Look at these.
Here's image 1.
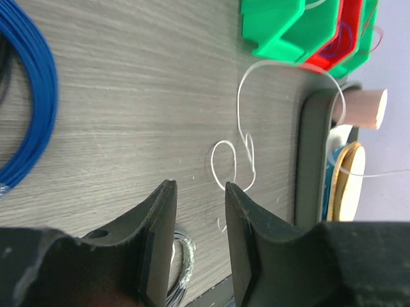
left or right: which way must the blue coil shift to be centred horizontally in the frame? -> Right.
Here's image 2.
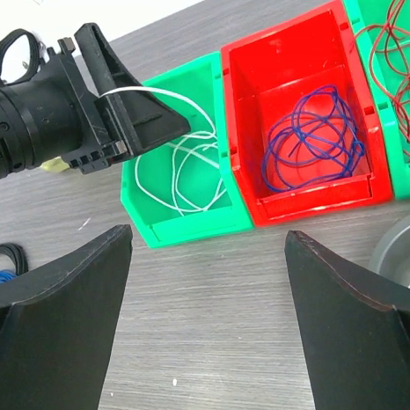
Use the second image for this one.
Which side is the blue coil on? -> Right.
